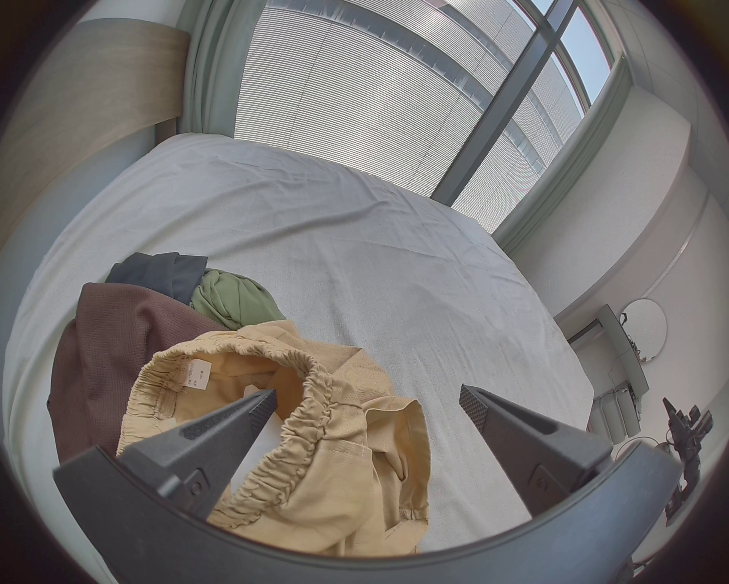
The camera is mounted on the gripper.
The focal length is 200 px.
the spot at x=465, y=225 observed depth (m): 1.078
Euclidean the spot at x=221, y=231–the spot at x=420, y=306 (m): 0.408
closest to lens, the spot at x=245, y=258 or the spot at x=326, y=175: spot at x=245, y=258
